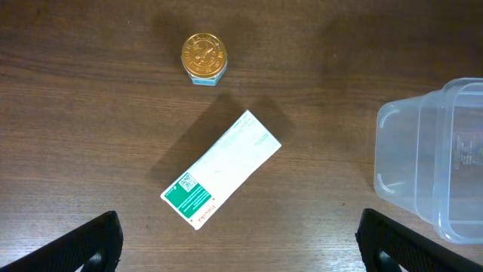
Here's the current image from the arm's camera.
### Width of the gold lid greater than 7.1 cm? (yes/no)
no

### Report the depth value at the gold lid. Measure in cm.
21.7 cm from the camera.

